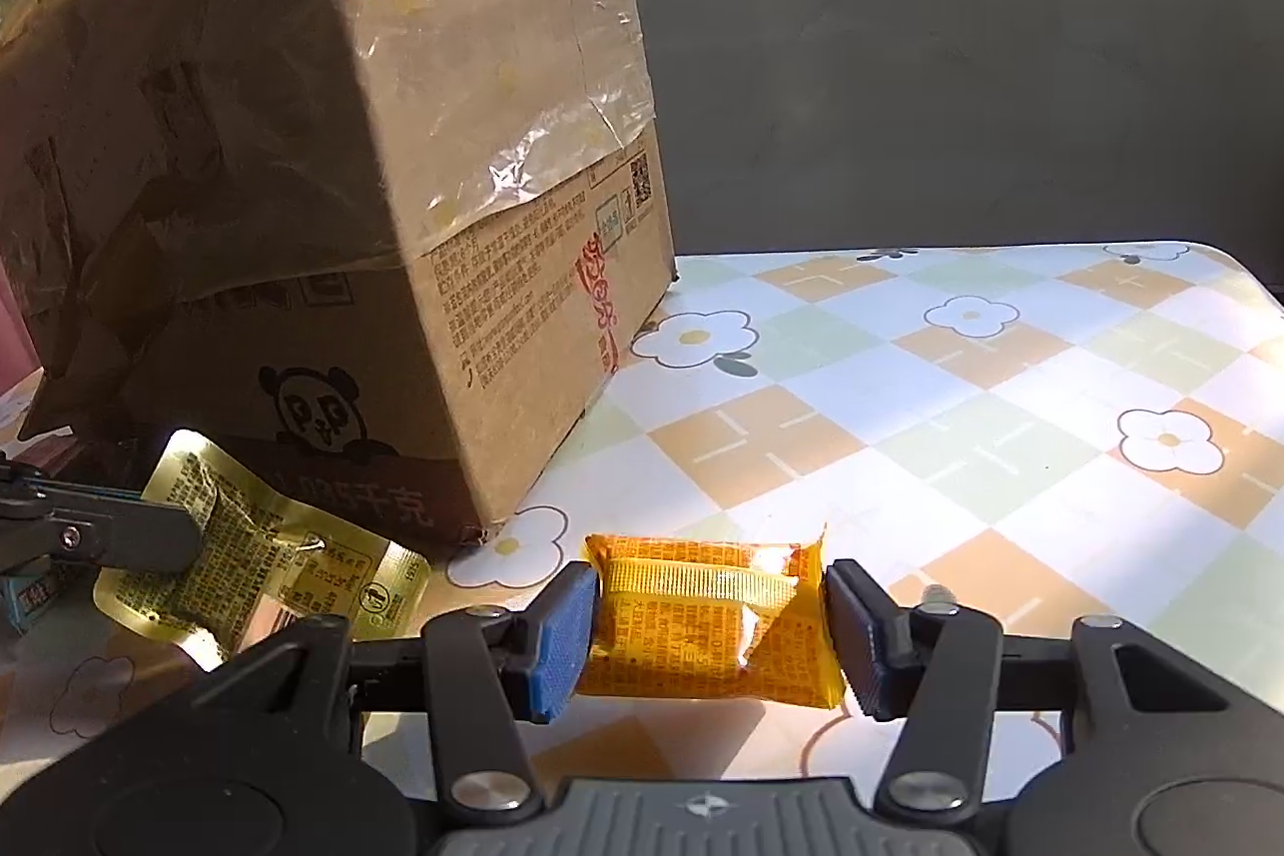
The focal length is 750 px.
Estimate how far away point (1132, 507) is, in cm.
19.7
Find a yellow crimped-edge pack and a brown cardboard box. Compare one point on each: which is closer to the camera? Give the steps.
Yellow crimped-edge pack: pixel (693, 619), depth: about 13.1 cm
Brown cardboard box: pixel (316, 142), depth: about 15.8 cm
Depths: 13.1 < 15.8
Answer: yellow crimped-edge pack
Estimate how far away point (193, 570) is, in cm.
14.3
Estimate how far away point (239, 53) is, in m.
0.149
